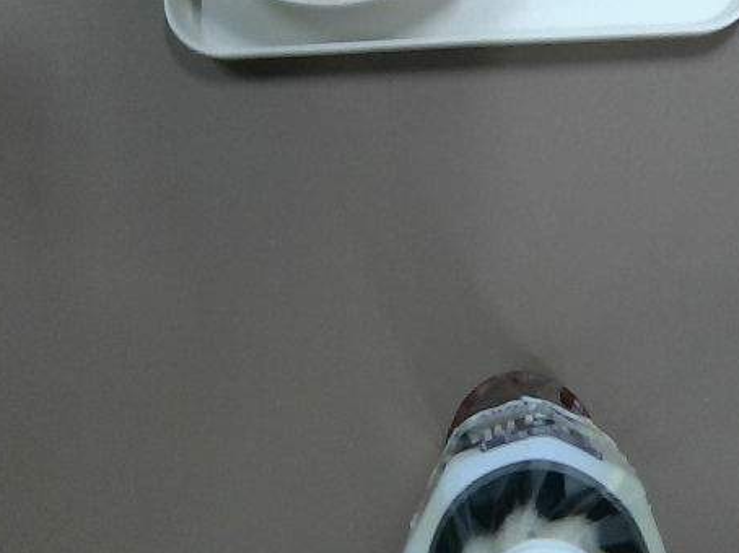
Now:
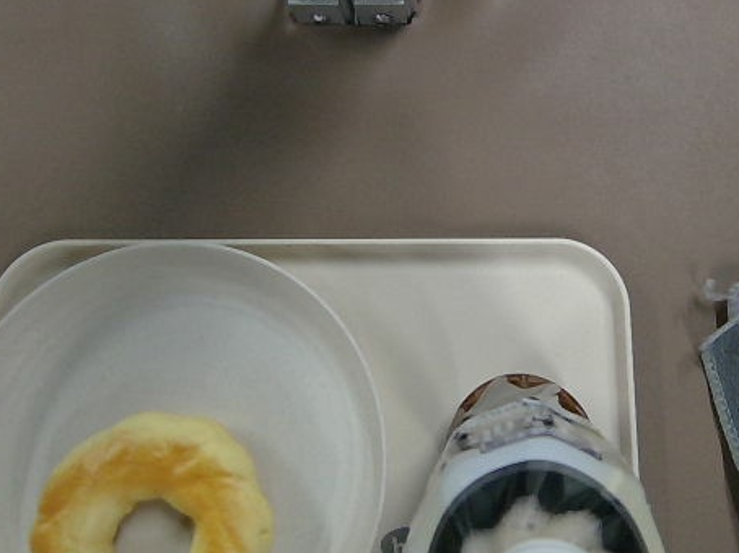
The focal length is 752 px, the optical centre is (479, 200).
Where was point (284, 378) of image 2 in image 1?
out of view
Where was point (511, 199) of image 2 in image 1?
out of view
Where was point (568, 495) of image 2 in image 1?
moved
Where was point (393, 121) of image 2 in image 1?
out of view
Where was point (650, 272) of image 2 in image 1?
out of view
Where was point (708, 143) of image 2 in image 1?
out of view
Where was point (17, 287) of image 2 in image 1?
out of view
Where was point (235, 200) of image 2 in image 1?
out of view
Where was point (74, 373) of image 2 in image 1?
out of view
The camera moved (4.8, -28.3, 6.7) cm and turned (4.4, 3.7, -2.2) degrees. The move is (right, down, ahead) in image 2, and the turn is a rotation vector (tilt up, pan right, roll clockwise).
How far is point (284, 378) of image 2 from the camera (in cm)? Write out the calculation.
Match in image 1: out of view, so can't triangulate
Depth by eye ≈ 35.6 cm
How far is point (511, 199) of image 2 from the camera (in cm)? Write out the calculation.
Match in image 1: out of view, so can't triangulate
Depth by eye ≈ 38.3 cm
